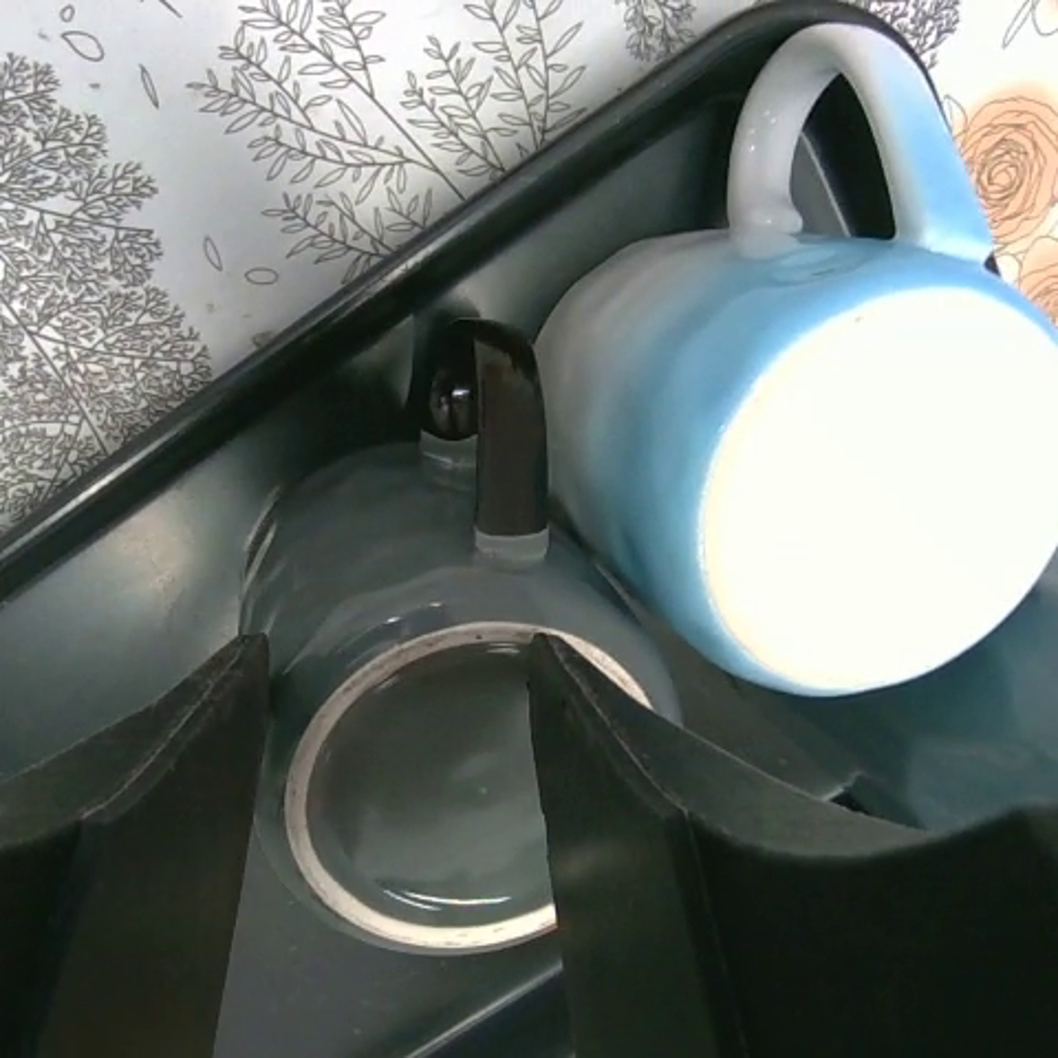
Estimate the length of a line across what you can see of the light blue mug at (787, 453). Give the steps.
Actual size ~ 8.2 cm
Edge pixels: (657, 605), (984, 226)
Apparent size = sqrt((984 - 657)**2 + (605 - 226)**2) = 501 px
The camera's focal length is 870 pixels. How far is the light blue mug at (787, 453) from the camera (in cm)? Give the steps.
Distance from the camera = focal length * actual size / apparent size = 870 * 8.2 / 501 = 14.2 cm
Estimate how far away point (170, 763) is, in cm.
8.8
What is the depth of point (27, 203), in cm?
19.2
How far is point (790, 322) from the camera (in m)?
0.137
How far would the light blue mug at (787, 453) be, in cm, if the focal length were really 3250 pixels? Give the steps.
Distance from the camera = focal length * actual size / apparent size = 3250 * 8.2 / 501 = 53.2 cm
